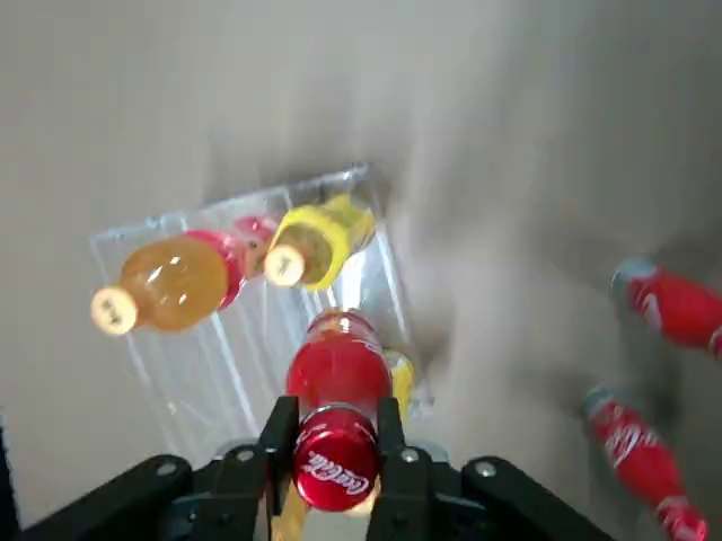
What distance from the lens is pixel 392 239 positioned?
50.9 cm

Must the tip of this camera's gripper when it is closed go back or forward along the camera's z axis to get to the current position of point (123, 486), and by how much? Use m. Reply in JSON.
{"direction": "back", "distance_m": 0.061}

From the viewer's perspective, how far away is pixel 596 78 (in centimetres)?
42.9

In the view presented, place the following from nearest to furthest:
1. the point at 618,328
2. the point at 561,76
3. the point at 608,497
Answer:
the point at 561,76, the point at 618,328, the point at 608,497

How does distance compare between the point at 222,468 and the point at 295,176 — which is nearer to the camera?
the point at 222,468

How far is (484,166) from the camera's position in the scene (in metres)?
0.47

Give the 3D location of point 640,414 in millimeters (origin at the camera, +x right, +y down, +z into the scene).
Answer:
(323, 160, 505)

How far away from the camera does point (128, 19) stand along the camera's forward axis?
50.4cm

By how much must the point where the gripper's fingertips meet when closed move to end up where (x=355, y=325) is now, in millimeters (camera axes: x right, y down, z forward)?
(5, -28, 46)

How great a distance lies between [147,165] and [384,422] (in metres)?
0.53

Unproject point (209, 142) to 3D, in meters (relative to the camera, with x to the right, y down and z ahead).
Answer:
(-0.184, -0.161, 0.522)

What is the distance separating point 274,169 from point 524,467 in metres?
0.48

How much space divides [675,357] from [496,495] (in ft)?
1.66

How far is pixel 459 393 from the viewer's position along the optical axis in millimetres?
541

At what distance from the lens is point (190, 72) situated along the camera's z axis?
0.51 meters

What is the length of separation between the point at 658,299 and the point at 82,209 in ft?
2.21

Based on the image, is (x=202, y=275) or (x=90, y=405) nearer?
(x=202, y=275)

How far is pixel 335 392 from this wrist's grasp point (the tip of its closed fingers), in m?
0.01

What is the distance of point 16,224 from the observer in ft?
1.99

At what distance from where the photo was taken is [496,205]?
477 millimetres

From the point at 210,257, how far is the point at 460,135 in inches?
11.73

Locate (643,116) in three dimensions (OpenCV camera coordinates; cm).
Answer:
(27.8, -15.9, 42.9)

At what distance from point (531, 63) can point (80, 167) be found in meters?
0.56

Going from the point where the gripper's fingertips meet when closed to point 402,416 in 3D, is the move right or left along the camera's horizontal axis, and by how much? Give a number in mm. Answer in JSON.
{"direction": "right", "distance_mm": 48}

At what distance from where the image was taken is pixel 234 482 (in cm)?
9.6

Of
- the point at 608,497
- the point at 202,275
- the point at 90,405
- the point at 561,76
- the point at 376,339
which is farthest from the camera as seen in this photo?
the point at 90,405

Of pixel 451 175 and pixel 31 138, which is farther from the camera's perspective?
pixel 31 138
